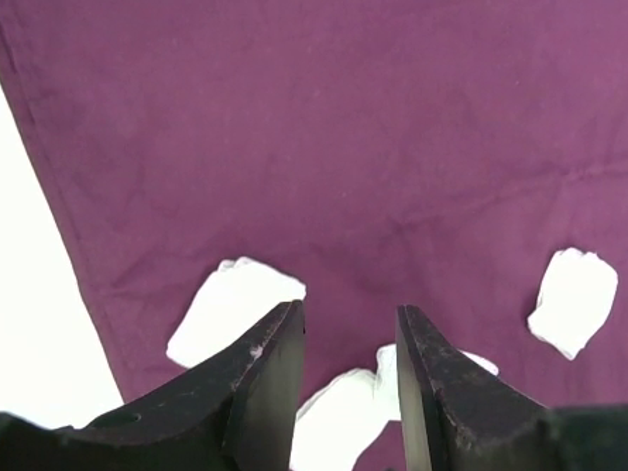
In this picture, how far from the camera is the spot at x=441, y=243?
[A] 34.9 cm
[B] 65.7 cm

[A]

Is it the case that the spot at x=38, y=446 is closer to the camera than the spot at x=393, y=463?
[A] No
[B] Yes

[B]

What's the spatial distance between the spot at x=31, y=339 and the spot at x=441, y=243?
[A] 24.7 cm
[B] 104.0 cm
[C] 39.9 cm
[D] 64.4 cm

[A]

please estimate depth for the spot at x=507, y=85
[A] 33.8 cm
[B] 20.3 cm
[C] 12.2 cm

[A]

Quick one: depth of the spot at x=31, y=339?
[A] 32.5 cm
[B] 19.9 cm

[A]

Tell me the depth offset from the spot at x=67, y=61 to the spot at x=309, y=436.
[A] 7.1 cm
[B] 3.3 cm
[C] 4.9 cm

[C]

